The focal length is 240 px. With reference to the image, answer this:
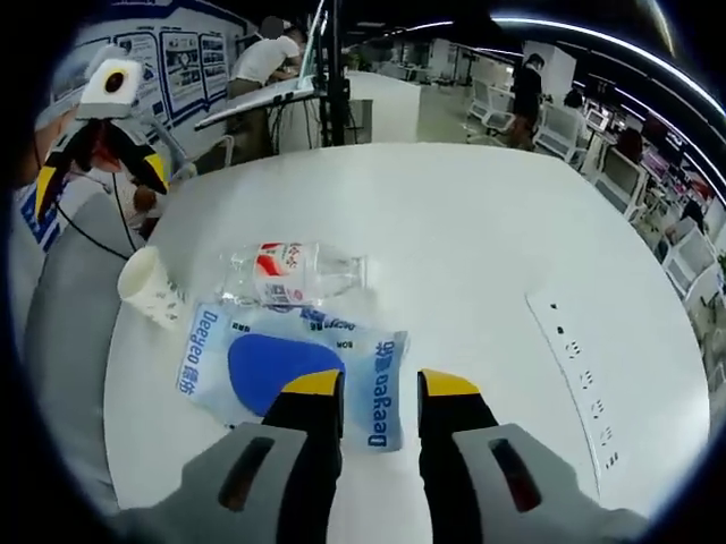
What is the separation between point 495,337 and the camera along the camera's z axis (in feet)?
0.688

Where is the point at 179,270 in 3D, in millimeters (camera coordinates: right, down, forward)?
(-276, 10, 253)

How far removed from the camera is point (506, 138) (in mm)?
2417

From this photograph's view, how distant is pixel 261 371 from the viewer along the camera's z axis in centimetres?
17.3

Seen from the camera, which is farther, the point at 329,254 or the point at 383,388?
the point at 329,254

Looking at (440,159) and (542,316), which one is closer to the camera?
(542,316)

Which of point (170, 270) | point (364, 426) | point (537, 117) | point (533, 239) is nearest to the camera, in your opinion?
point (364, 426)

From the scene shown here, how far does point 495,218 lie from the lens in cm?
33.8

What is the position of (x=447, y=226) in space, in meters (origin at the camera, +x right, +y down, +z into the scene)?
(0.099, -0.052, 0.319)

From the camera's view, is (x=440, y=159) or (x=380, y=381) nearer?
(x=380, y=381)

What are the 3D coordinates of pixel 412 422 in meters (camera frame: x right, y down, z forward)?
(0.029, 0.128, 0.160)

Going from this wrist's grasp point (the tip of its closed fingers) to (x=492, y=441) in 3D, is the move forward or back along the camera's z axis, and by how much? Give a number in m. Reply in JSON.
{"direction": "back", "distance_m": 0.079}

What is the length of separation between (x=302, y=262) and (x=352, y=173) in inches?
10.41

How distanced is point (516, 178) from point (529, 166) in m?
0.142

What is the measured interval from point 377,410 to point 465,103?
5006 mm

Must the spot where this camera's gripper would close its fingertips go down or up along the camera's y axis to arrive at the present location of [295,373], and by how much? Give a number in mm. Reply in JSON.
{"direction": "down", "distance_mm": 35}

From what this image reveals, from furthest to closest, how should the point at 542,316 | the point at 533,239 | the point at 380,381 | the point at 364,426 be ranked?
the point at 533,239 > the point at 542,316 > the point at 380,381 > the point at 364,426

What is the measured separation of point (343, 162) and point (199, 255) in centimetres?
31.4

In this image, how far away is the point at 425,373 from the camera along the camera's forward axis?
0.337ft

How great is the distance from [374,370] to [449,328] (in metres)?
0.085

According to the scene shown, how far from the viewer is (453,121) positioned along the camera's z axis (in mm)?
3117

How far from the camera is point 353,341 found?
0.649ft

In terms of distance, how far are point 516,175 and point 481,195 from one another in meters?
0.181

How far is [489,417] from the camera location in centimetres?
6.3

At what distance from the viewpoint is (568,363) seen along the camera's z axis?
18.1cm

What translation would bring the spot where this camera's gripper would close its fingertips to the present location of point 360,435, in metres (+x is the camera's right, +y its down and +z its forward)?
(-0.023, 0.068, 0.012)

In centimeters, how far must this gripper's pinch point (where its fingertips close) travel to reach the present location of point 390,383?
4.5
